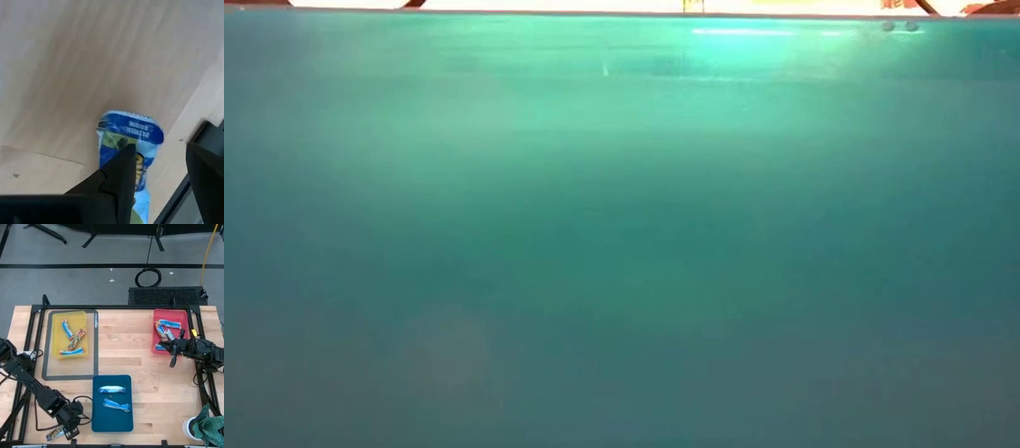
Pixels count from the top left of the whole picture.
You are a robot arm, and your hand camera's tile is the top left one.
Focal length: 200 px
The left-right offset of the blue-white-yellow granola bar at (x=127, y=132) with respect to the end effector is 1.7 centimetres left.
